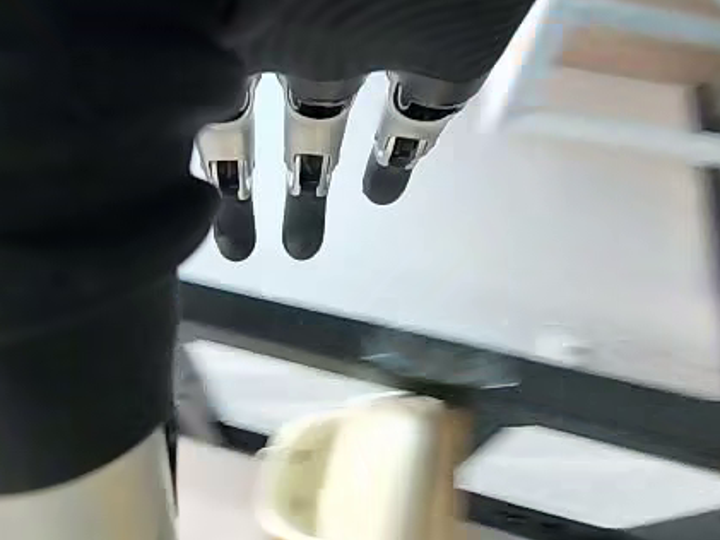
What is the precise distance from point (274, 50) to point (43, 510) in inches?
2.55

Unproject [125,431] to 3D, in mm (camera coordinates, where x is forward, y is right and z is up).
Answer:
(60, -29, -20)

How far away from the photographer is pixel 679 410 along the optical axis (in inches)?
10.63

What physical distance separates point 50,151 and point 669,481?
0.314 metres

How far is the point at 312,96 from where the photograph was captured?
0.106m

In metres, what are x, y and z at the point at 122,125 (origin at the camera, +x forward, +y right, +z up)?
(0.045, -0.022, 0.013)

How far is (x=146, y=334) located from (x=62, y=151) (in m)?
0.024

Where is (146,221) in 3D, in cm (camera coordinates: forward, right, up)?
(5.2, -2.3, 0.5)

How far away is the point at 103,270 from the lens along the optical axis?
0.163 feet

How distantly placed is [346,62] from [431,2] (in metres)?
0.015

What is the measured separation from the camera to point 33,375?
1.96 inches

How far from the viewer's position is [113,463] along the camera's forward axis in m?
0.060

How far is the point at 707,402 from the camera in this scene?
0.913 ft

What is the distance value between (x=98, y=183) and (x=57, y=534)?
0.044 meters

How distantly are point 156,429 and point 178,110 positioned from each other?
4.1cm

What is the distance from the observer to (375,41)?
0.071 m

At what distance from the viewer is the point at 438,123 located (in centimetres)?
13.4

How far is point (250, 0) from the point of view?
5.3 cm
